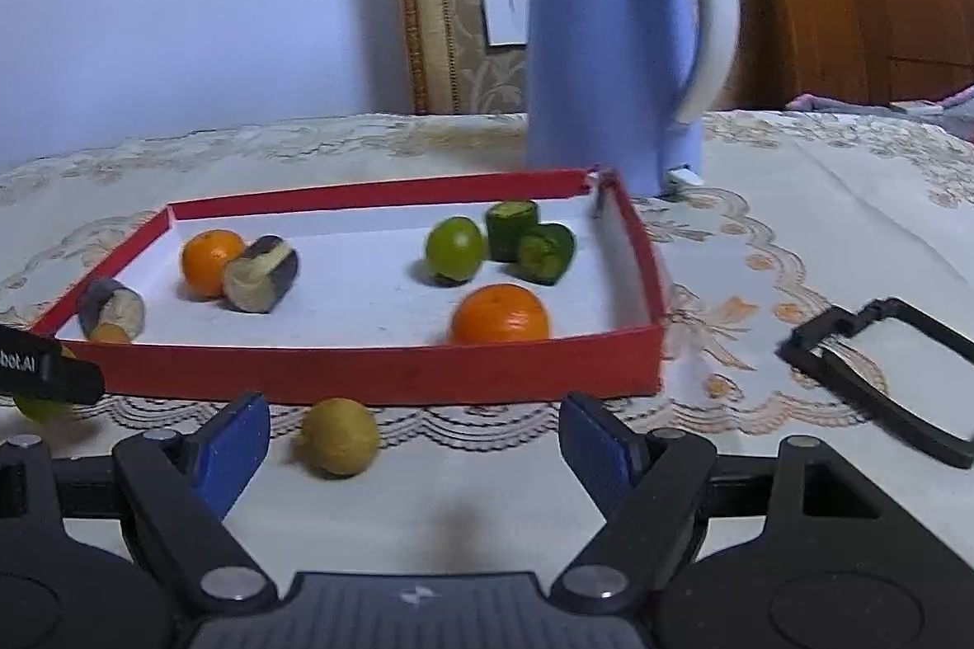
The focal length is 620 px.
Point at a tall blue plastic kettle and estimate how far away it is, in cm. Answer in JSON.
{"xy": [626, 75], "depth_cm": 41.1}
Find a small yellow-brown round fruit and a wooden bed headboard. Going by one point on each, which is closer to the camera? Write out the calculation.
Small yellow-brown round fruit: pixel (337, 435), depth ≈ 21.6 cm
Wooden bed headboard: pixel (868, 4), depth ≈ 85.1 cm
Comparison: 21.6 < 85.1
Answer: small yellow-brown round fruit
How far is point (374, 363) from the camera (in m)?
0.245
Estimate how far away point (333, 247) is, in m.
0.408
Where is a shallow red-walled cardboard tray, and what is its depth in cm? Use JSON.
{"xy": [617, 361], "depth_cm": 23.5}
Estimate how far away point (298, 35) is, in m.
1.028
